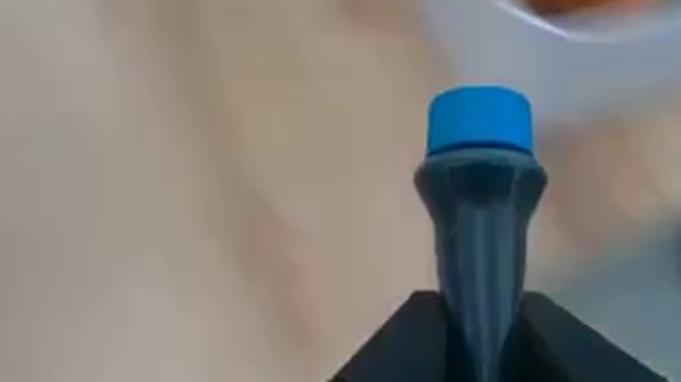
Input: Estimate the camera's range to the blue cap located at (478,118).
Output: From where the picture was taken, the blue cap located at (478,118) is about 109 millimeters away.
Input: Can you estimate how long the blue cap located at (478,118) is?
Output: Based on the photo, the length of the blue cap located at (478,118) is estimated at 15 millimeters.
